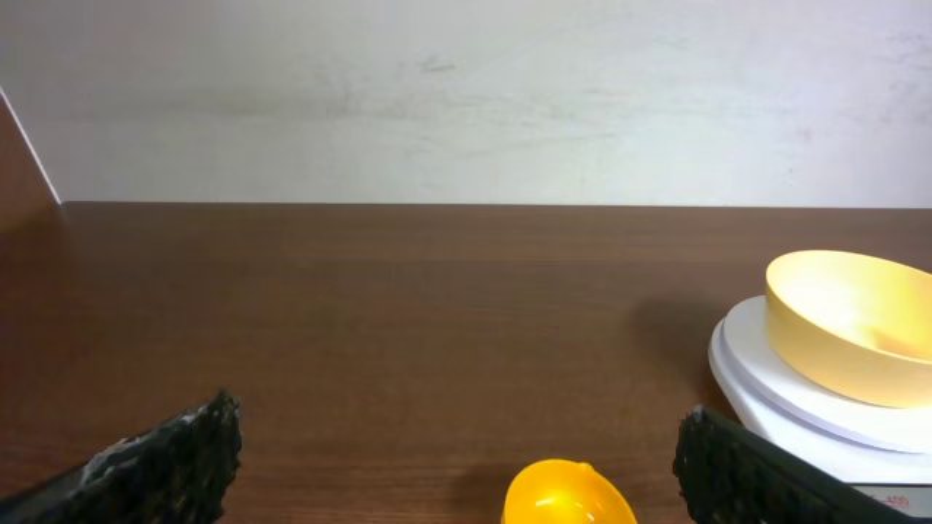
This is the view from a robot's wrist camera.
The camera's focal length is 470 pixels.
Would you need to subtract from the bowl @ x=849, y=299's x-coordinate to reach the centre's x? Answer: yes
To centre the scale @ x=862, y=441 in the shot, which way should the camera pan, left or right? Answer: right
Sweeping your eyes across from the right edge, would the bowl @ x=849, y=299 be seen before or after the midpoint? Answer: before
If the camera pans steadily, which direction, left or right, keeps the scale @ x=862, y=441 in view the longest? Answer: right
